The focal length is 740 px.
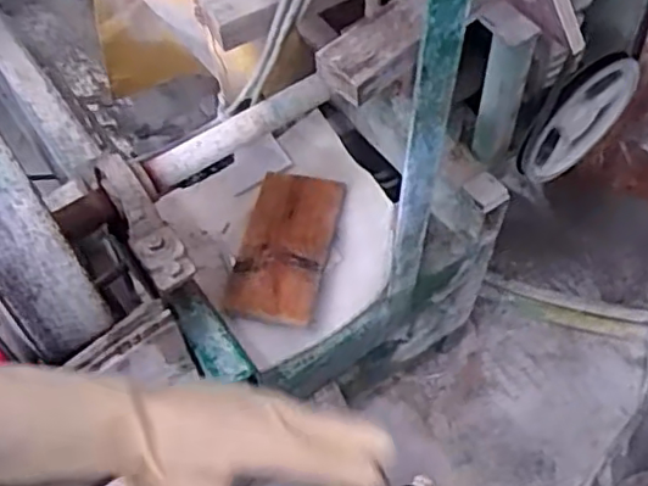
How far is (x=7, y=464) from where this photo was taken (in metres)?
0.443

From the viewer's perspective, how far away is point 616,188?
5.123 feet

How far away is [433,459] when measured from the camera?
1.309 metres

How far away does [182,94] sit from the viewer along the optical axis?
1607 mm

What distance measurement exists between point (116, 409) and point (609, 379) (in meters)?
1.118

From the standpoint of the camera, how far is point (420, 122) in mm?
724

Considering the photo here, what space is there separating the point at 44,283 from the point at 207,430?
307 millimetres

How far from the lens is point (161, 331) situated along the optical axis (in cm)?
82.3

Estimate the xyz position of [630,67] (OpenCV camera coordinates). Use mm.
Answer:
(406, -232, 959)

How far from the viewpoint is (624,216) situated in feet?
5.106

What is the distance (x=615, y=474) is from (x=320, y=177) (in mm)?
730

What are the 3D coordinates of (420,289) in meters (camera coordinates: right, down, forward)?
(0.141, 0.067, 1.069)

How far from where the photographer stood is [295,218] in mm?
1051

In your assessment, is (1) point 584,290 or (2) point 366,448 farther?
(1) point 584,290

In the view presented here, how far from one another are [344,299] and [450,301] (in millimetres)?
286

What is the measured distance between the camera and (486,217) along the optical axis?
1046 millimetres

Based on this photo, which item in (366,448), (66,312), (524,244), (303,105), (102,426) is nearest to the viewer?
(102,426)

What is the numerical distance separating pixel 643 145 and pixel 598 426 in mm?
547

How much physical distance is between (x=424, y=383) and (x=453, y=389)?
55 millimetres

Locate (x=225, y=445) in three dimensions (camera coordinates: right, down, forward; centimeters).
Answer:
(-6.4, 13.2, 48.8)

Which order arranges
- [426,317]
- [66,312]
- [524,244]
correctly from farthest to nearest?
[524,244]
[426,317]
[66,312]

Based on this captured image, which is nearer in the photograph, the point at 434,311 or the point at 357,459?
the point at 357,459

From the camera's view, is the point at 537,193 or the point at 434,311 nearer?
the point at 434,311
